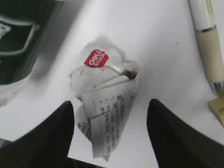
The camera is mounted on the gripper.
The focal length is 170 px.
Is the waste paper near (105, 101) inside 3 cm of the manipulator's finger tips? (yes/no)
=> yes
